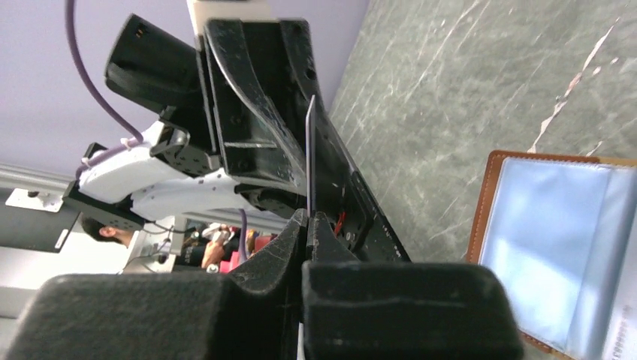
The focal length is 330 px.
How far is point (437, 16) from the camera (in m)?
0.37
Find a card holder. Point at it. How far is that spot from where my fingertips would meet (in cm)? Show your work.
Where the fingertips would meet: pixel (311, 219), depth ≈ 14.9 cm
Card holder: pixel (553, 221), depth ≈ 17.6 cm
Ahead = object depth - fingertip depth = 17.6 - 14.9 = 2.7 cm
Right of the fingertips ≈ 13.1 cm
Down from the fingertips ≈ 0.5 cm
Total distance = √(ahead² + right² + down²) = √(2.7² + 13.1² + 0.5²) = 13.4 cm
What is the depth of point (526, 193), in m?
0.19
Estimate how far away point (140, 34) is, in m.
0.25
